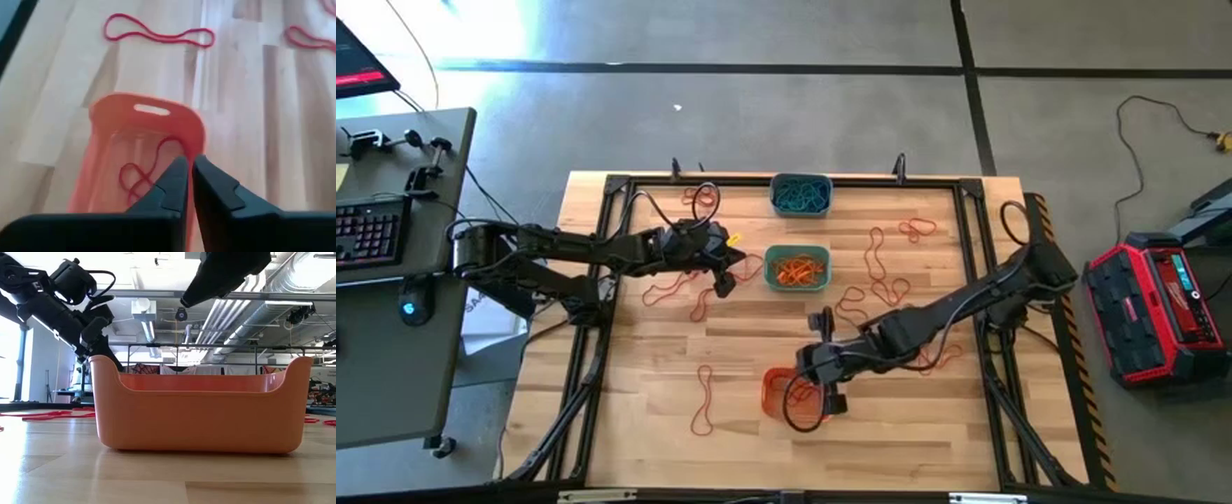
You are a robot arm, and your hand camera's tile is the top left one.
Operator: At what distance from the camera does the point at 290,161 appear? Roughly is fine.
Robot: The camera is 10 in from the point at 290,161.
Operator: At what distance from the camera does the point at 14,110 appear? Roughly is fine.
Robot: The camera is 10 in from the point at 14,110.
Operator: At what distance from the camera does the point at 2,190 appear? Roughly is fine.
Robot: The camera is 9 in from the point at 2,190.
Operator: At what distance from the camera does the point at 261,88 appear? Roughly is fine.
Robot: The camera is 11 in from the point at 261,88.
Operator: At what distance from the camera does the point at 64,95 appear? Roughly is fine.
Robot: The camera is 10 in from the point at 64,95.
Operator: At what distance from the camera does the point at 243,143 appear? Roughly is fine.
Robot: The camera is 10 in from the point at 243,143.
